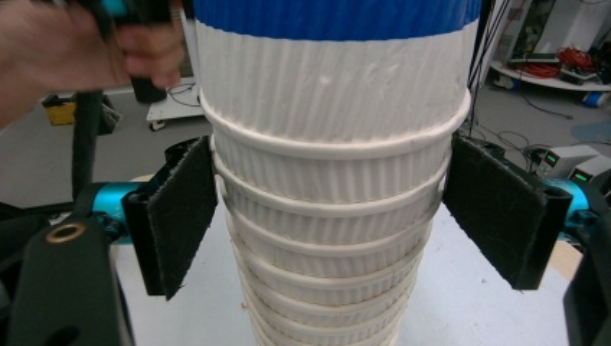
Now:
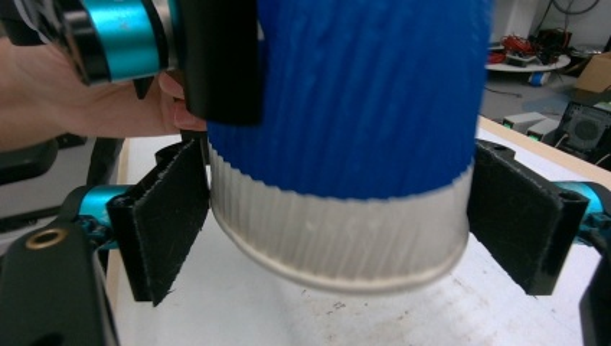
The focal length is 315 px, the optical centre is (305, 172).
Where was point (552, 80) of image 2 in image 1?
[609, 101]
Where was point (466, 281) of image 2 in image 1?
out of view
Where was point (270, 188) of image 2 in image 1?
moved
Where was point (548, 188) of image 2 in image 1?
on the gripper
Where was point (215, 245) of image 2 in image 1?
out of view
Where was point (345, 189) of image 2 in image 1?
moved
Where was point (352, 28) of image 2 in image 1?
moved
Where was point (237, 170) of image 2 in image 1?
moved
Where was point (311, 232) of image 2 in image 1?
moved
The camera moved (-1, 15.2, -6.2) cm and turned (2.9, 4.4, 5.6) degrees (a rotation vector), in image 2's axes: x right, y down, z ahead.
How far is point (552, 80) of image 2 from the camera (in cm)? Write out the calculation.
Match in image 1: (609, 101)
Lens distortion: small
Without the rotation = (609, 101) rotated by (-2.9, -4.4, -5.6) degrees = (556, 96)
Disparity in y = 96 − 80 = 16 px
Pixels from centre = 96 − 172 = -76 px
Depth = (focal length × move down − pixels from centre × move ahead) ÷ disparity = (315 × 15.2 − (-76) × (-6.2)) ÷ 16 = (4788 − 471.2) ÷ 16 = 4316.8 ÷ 16 = 269.8 cm
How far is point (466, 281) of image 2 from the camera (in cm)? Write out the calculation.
Match in image 1: out of view, so can't triangulate
Estimated depth ≈ 25.7 cm
